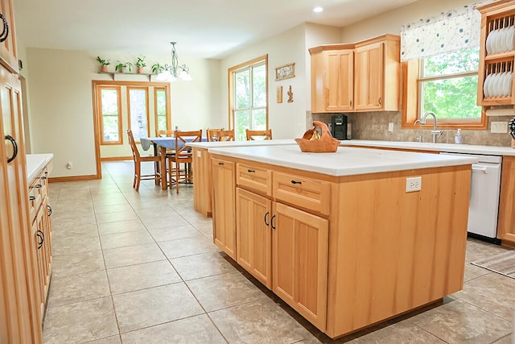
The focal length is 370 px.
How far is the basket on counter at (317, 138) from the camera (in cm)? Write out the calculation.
Endpoints: (295, 141), (339, 141)
True size ≈ 28.6 cm
Size in the image = 339 - 295 = 44 px
Depth = focal length · true size / size in the image = 370 · 28.6 / 44 = 240.5 cm
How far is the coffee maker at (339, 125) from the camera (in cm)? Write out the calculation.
Endpoints: (339, 114), (339, 140)
True size ≈ 38.5 cm
Size in the image = 140 - 114 = 26 px
Depth = focal length · true size / size in the image = 370 · 38.5 / 26 = 547.9 cm
